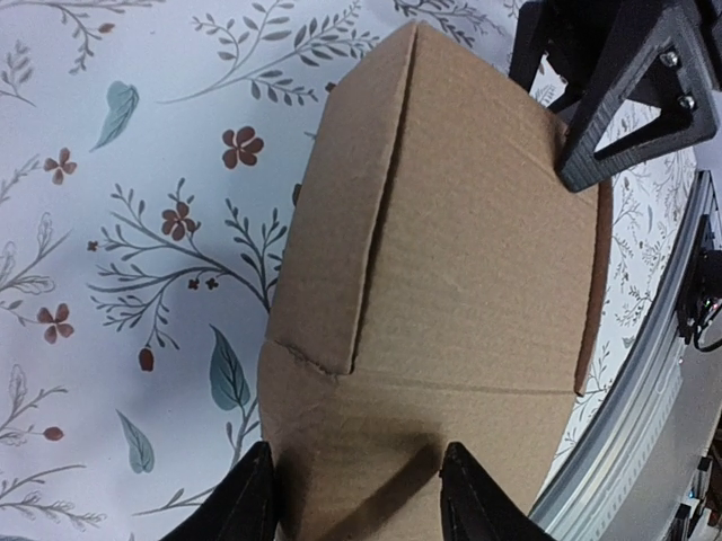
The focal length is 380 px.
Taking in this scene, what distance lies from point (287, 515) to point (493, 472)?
68 millimetres

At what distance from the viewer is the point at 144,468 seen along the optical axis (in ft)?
0.377

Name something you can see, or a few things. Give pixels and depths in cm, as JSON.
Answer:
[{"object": "box", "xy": [451, 248], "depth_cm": 9.6}]

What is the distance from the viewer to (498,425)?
0.107 m

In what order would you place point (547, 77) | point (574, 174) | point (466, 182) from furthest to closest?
point (547, 77) > point (574, 174) > point (466, 182)

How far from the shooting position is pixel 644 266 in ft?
0.916

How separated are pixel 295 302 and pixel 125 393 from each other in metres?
0.074

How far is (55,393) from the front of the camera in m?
0.102

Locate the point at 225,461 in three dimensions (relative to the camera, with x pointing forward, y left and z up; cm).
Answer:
(12.9, 5.1, -7.6)

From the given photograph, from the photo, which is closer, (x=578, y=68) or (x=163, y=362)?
(x=163, y=362)

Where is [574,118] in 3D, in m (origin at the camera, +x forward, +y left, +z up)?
(0.113, -0.076, 0.051)

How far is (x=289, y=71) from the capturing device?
0.463ft

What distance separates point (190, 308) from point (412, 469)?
0.090 metres

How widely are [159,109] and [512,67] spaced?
0.502 ft

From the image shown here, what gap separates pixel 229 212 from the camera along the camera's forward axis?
0.433ft

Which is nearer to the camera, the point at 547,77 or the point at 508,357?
the point at 508,357

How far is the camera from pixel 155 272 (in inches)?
4.73

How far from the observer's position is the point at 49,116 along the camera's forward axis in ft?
0.330
